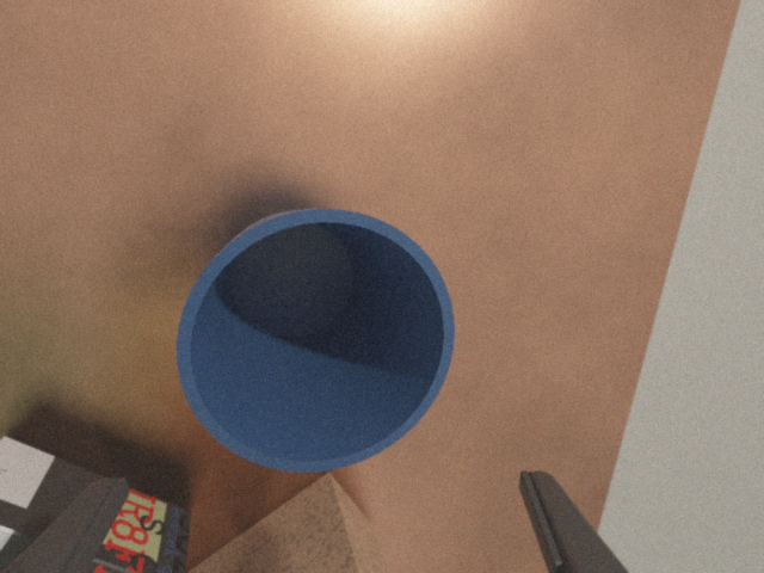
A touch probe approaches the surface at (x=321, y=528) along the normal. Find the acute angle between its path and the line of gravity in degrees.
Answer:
90°
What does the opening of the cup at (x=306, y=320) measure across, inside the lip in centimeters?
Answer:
7.0 cm
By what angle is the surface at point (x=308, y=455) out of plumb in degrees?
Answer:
7°
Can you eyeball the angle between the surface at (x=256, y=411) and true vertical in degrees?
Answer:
7°
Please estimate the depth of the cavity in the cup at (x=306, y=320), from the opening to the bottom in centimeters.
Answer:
7.6 cm
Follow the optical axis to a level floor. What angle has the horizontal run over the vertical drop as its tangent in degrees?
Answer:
22°
